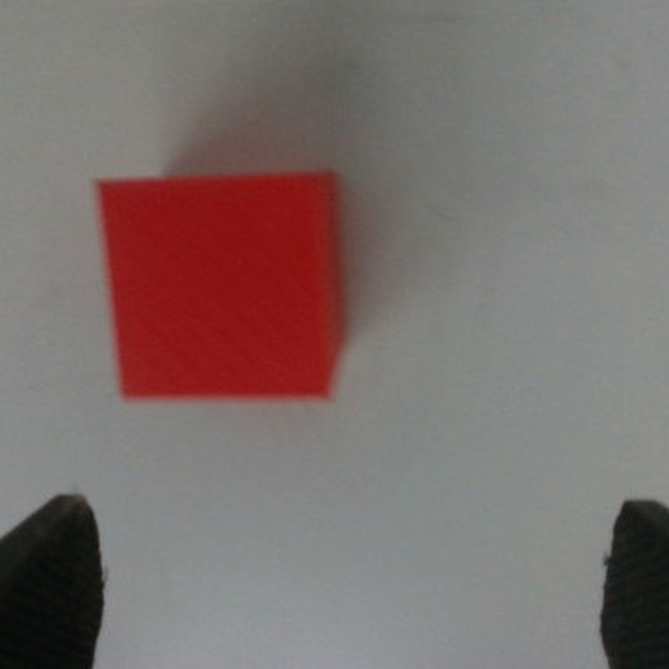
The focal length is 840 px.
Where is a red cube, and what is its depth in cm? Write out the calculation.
Location: (218, 285)
Opposite edges: (218, 174), (226, 397)
Size in the image = √((226 - 218)² + (397 - 174)²) = 223 px
Physical size ≈ 4.8 cm
Depth = focal length · physical size / size in the image = 840 · 4.8 / 223 = 18.1 cm
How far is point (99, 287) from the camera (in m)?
0.238
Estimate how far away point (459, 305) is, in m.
0.228
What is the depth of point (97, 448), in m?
0.248
